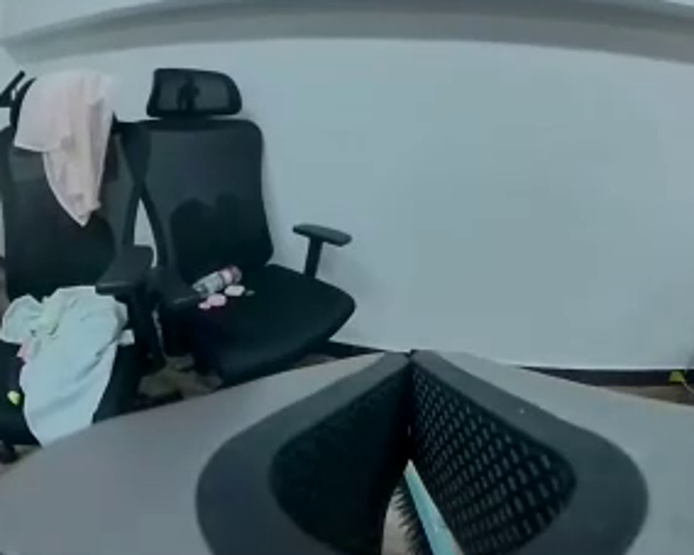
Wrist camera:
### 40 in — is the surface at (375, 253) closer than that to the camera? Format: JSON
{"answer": false}

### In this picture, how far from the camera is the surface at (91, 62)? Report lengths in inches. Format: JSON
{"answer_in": 61.3}

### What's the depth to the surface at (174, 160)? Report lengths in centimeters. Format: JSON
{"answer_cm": 117.2}

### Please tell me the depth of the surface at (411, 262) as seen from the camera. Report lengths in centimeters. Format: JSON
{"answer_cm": 141.1}

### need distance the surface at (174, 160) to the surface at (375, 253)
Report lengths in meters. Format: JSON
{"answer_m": 0.794}

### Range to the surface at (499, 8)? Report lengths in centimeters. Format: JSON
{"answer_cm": 91.4}

